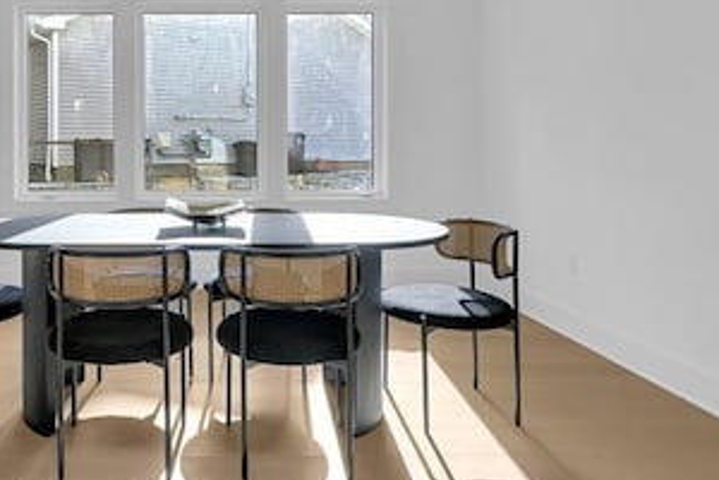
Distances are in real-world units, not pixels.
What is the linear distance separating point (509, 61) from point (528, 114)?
1.49 ft

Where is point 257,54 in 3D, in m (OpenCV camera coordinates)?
(-0.80, -1.46, 5.30)

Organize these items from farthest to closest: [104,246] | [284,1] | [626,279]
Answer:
1. [284,1]
2. [626,279]
3. [104,246]

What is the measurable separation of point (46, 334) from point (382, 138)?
11.3 ft

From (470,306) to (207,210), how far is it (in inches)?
46.8

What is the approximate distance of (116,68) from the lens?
5075 millimetres

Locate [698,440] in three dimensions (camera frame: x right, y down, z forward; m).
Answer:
(1.30, 0.77, 3.30)

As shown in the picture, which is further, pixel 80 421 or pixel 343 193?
pixel 343 193

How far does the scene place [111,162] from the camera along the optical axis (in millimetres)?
5205

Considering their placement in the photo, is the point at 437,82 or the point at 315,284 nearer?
the point at 315,284

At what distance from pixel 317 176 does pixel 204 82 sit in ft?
3.84

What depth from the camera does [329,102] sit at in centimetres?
551

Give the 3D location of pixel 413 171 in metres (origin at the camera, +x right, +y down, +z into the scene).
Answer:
(0.38, -0.55, 5.60)

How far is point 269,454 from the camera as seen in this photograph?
111 inches

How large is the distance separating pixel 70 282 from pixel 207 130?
124 inches

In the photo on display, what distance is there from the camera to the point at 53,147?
5108 mm

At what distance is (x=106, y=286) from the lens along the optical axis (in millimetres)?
2386

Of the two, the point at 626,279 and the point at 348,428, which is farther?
the point at 626,279

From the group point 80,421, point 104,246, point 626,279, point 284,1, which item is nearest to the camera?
point 104,246

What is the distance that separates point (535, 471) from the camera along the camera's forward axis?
2.89m

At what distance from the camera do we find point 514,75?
510 cm

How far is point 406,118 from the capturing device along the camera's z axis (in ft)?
18.1

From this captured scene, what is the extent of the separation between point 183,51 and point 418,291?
9.78ft
